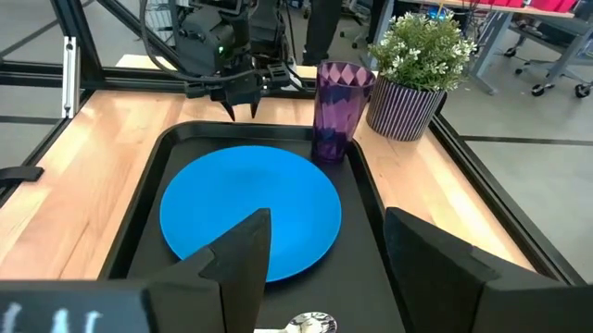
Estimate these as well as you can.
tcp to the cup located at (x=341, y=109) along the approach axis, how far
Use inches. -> 13.7 inches
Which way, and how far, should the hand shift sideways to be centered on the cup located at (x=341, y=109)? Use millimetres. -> 52 millimetres right
